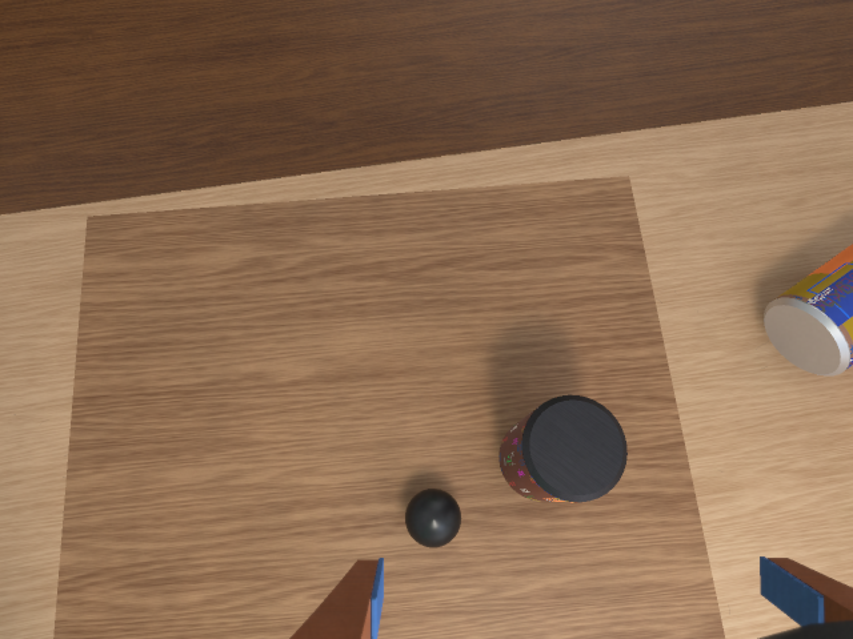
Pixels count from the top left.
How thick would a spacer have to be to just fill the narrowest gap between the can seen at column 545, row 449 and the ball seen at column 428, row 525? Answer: 4.3 centimeters
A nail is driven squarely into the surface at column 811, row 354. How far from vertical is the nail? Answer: 90°
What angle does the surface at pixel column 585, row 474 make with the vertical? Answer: 90°
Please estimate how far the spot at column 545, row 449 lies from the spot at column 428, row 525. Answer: 11.7 centimeters
